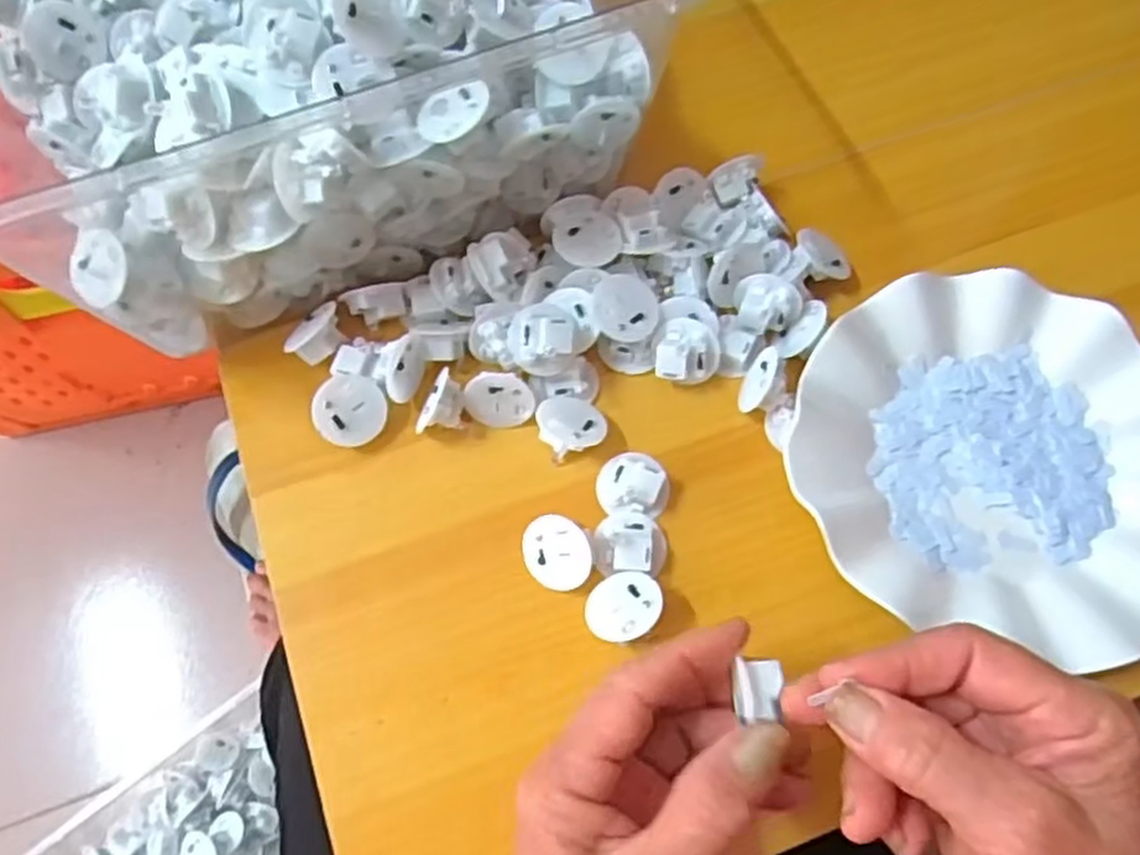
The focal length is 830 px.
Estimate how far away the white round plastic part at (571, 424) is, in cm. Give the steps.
Opposite edges: (539, 439), (603, 414)
True size ~ 3.2 cm
Apparent size = sqrt((603 - 539)**2 + (439 - 414)**2) = 69 px
Distance = focal length * true size / apparent size = 830 * 3.2 / 69 = 38.5 cm
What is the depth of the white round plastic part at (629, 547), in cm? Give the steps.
Opposite edges: (592, 543), (667, 543)
True size ~ 3.3 cm
Apparent size = 667 - 592 = 75 px
Distance = focal length * true size / apparent size = 830 * 3.3 / 75 = 36.5 cm
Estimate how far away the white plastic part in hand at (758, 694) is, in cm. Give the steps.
Opposite edges: (758, 659), (758, 723)
True size ~ 2.2 cm
Apparent size = 723 - 659 = 64 px
Distance = focal length * true size / apparent size = 830 * 2.2 / 64 = 28.5 cm
